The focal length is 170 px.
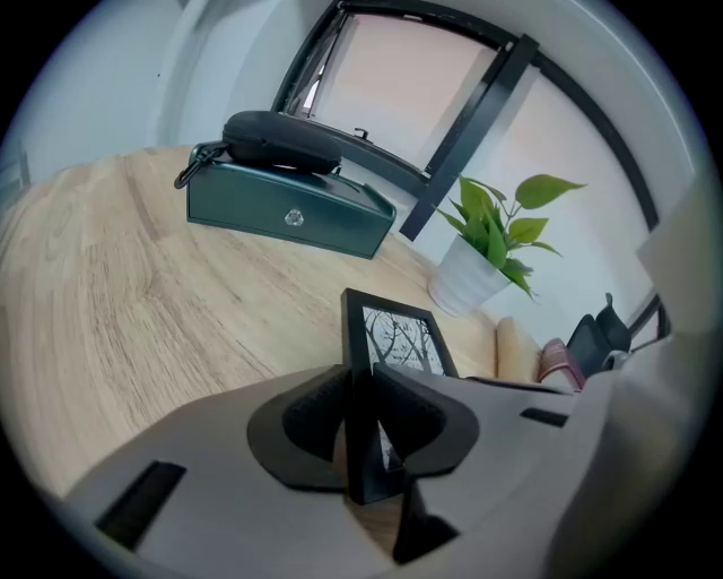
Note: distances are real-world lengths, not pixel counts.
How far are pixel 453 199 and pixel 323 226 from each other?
2.195ft

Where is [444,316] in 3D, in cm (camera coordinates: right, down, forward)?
(12.2, 4.3, 23.1)

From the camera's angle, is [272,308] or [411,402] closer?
[411,402]

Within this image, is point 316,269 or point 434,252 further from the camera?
point 434,252

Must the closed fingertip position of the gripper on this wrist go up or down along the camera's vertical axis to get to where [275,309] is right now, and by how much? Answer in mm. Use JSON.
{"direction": "up", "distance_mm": 36}

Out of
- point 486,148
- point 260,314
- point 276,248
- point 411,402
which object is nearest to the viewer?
point 411,402

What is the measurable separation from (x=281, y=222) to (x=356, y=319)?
0.133 metres

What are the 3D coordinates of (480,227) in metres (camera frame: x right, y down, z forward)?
(0.147, -0.071, 0.177)

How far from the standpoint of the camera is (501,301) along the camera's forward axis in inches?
28.13

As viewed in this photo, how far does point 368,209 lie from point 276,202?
10.4cm

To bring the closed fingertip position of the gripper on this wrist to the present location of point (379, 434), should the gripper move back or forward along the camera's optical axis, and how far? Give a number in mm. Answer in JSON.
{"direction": "back", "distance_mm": 20}

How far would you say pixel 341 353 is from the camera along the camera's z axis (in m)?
0.121

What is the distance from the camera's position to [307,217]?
176 millimetres

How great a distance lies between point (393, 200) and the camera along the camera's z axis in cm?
69.3

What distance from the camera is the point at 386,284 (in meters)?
0.220

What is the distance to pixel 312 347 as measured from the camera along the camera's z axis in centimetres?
11.4

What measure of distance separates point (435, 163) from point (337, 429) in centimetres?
75.1

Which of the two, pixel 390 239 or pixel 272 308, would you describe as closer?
pixel 272 308

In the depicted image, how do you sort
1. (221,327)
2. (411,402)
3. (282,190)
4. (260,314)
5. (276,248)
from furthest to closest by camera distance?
1. (276,248)
2. (282,190)
3. (260,314)
4. (221,327)
5. (411,402)

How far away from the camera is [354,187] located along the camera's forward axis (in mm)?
258

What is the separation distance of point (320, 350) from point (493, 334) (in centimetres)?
32.6

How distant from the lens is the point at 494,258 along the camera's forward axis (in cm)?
17.3

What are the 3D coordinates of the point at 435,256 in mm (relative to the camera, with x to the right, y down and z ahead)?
(351, -141, 750)

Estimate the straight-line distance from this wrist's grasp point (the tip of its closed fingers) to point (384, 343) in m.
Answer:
0.023

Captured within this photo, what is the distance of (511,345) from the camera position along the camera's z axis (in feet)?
0.669

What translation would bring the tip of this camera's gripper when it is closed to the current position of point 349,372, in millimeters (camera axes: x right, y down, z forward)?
(-15, 3, -6)

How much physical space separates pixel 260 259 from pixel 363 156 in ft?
2.293
